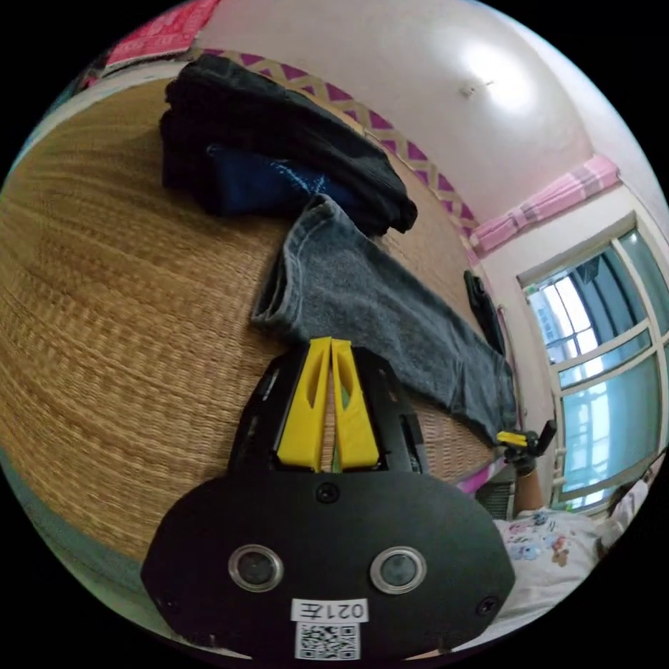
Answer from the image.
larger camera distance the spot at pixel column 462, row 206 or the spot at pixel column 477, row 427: the spot at pixel column 462, row 206
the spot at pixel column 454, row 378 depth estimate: 13.4 inches
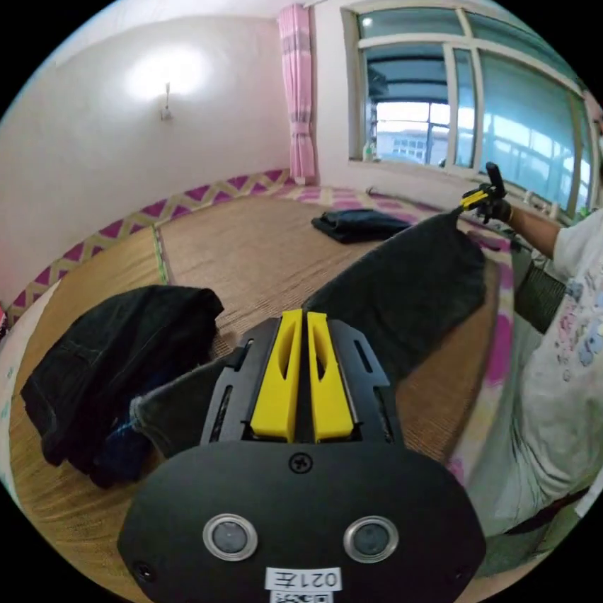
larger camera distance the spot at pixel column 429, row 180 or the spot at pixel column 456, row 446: the spot at pixel column 429, row 180
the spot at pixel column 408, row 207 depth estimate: 42.9 inches
